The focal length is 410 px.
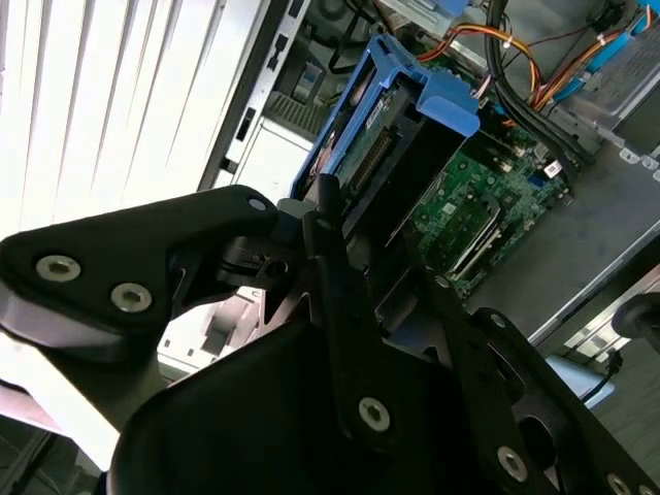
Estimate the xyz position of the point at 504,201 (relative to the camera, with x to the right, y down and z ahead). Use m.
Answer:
(0.206, -0.051, 0.477)

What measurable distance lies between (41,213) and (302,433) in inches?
24.28

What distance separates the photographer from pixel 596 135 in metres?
0.442

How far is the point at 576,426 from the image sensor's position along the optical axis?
89mm

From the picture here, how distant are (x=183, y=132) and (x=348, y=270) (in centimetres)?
43.8

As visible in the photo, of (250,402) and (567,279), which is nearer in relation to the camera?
(250,402)

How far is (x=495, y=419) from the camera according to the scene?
77 millimetres

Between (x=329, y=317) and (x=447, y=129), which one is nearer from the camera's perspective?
(x=329, y=317)

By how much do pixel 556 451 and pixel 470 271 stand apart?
456 millimetres

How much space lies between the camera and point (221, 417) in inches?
2.43

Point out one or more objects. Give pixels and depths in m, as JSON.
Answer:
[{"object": "disk", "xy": [361, 144], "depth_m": 0.148}]

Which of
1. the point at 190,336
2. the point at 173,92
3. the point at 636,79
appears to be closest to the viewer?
the point at 636,79

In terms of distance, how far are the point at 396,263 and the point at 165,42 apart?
412mm

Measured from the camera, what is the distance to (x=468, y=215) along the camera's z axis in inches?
18.06

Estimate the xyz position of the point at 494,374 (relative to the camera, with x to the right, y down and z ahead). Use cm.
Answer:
(3.6, 2.8, 8.8)

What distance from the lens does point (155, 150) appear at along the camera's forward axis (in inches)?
19.18

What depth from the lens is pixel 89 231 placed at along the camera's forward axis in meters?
0.077

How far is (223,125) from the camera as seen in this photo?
0.292 metres
